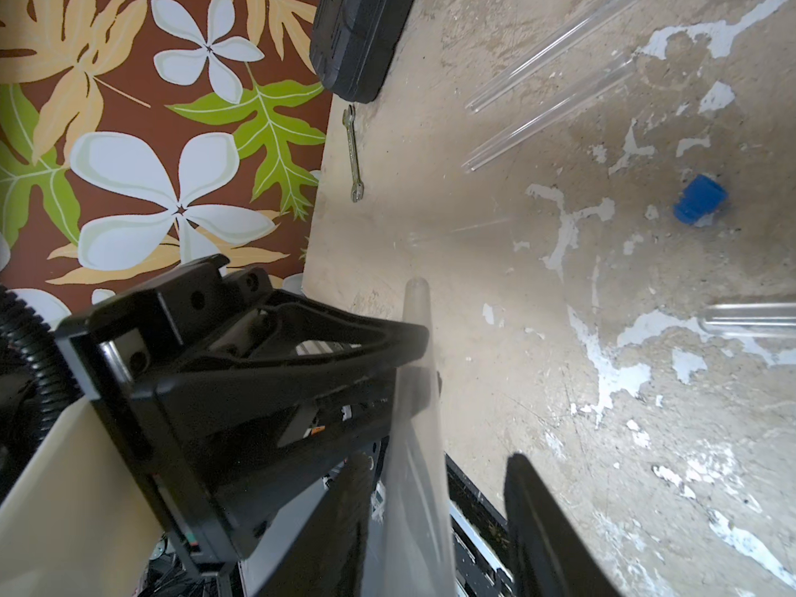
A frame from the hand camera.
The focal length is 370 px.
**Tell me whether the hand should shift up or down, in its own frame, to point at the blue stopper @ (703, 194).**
up

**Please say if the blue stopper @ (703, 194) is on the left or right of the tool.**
right

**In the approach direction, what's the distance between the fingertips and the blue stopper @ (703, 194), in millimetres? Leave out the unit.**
114

